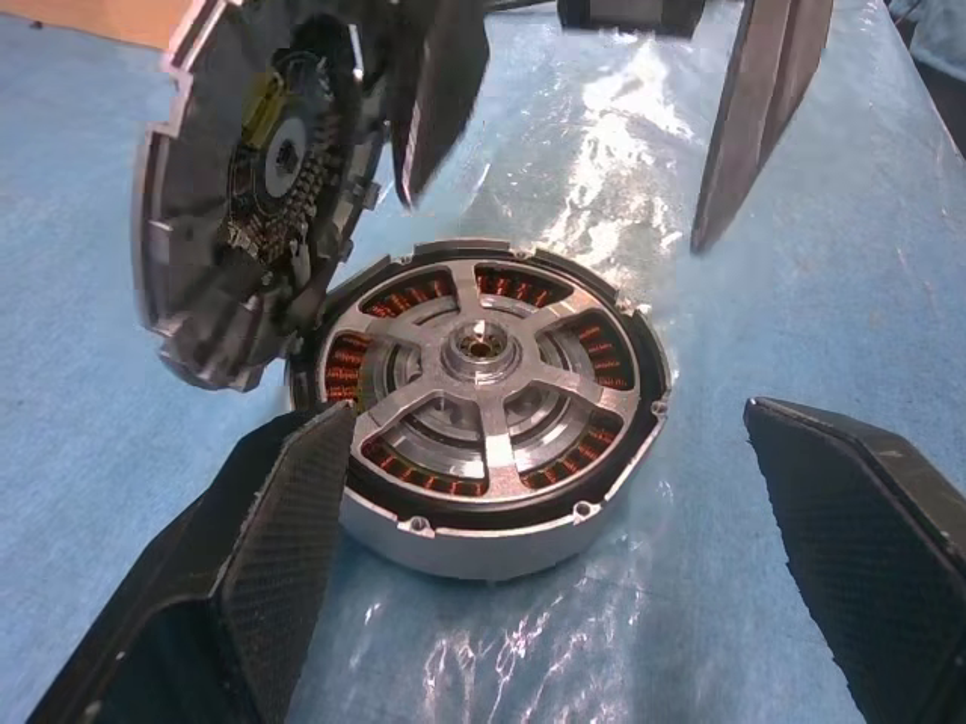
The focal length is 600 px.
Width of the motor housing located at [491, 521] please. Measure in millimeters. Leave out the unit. 75
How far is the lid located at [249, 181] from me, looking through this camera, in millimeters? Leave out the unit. 105
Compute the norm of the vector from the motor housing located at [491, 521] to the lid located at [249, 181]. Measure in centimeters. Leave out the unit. 7.9
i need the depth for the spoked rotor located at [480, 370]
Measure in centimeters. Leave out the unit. 14.0
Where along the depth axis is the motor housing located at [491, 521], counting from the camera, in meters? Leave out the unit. 0.122
